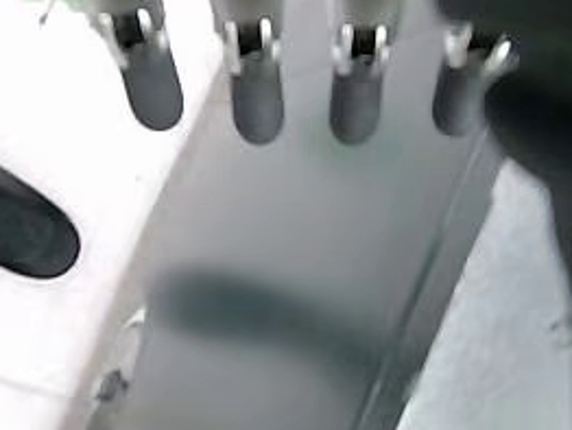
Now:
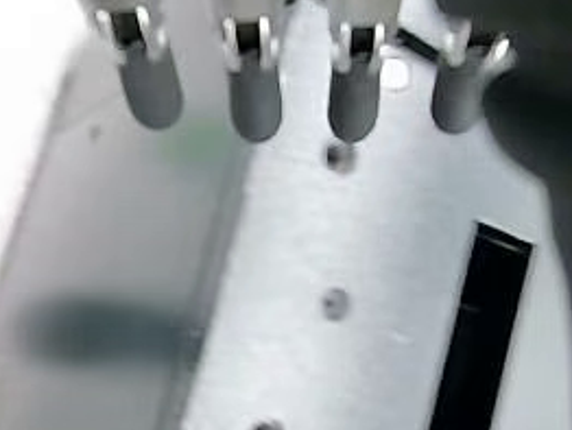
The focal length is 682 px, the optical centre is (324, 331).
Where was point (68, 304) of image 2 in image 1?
[231, 279]
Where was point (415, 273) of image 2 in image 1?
out of view
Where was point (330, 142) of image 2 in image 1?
out of view
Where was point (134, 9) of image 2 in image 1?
on the gripper
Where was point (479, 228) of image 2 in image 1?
out of view
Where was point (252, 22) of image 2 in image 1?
on the gripper
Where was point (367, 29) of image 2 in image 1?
on the gripper
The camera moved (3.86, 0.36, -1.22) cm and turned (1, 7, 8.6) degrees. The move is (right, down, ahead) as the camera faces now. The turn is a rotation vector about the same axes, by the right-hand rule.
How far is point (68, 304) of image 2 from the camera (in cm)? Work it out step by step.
Same point in image 1: (231, 279)
Lens distortion: small
With the camera's turn undone = (231, 279) rotated by (-1, -7, -8.6) degrees = (139, 311)
Parallax in x = 139 − 68 = 71 px
Pixels from centre = 139 − 324 = -185 px
Depth = (focal length × move right − pixels from centre × move ahead) ÷ parallax = (682 × 3.86 − (-185) × (-1.22)) ÷ 71 = (2632.52 − 225.7) ÷ 71 = 2406.82 ÷ 71 = 33.9 cm
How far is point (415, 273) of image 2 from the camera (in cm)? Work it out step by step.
Same point in image 1: out of view, so can't triangulate
Depth ≈ 22.6 cm
